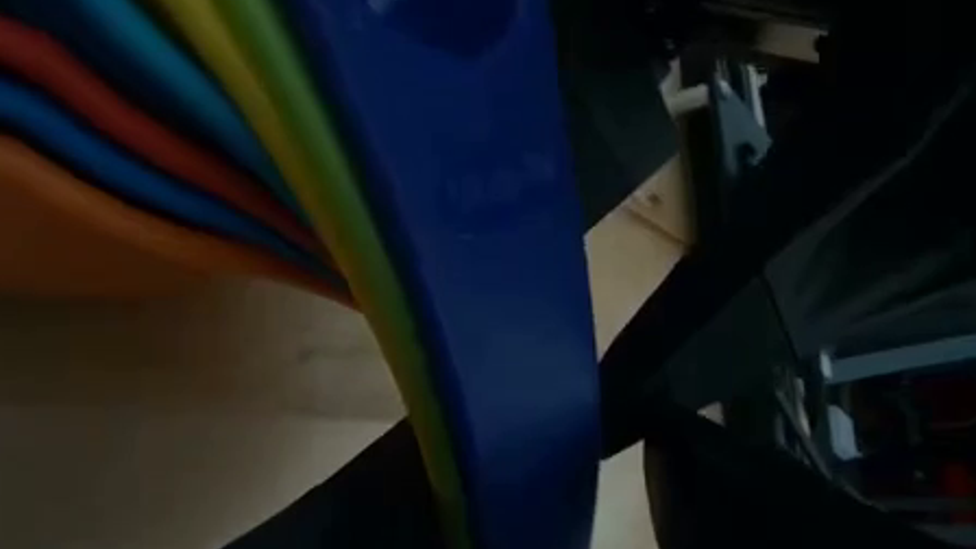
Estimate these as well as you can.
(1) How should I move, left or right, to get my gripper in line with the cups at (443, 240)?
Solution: Left!
